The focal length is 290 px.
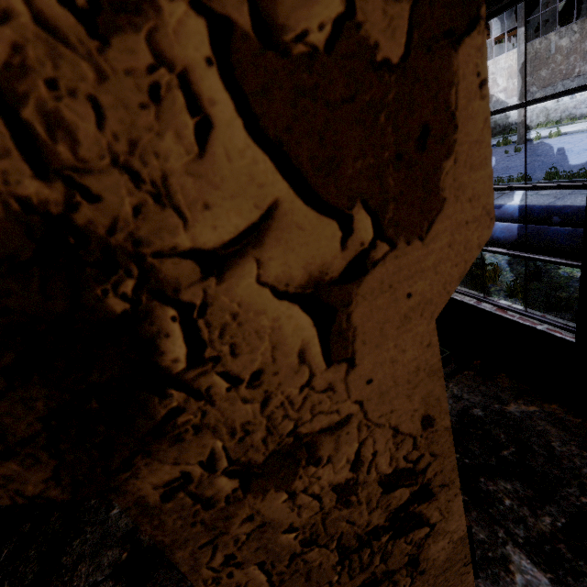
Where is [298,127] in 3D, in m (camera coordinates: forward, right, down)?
(0.33, 0.01, -0.19)

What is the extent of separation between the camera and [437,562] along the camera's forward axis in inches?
29.8

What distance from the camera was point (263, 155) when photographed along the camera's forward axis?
0.33 meters

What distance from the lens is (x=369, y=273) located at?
16.8 inches

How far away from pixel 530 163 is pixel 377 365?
720 inches

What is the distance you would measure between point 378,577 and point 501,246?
650cm

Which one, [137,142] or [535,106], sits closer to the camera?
[137,142]

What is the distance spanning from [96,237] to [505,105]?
101 ft

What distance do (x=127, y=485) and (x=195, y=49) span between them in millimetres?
522

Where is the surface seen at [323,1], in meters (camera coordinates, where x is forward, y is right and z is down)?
(0.31, 0.03, -0.31)

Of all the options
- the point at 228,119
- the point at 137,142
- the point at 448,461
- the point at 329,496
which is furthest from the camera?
the point at 448,461

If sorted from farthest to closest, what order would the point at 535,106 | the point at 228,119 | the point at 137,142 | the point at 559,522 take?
the point at 535,106
the point at 559,522
the point at 228,119
the point at 137,142

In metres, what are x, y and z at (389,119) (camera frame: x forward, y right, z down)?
(0.37, 0.12, -0.22)

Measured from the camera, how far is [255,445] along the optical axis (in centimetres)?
45

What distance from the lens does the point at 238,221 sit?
0.34 m

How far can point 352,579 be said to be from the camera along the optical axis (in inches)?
25.4

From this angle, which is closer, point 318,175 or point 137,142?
point 137,142

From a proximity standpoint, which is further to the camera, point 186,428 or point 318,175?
point 186,428

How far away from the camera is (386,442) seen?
55 centimetres

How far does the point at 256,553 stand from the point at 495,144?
2671 centimetres

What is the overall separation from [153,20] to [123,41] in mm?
34

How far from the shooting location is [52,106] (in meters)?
0.26

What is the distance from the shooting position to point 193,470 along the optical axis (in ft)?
1.39
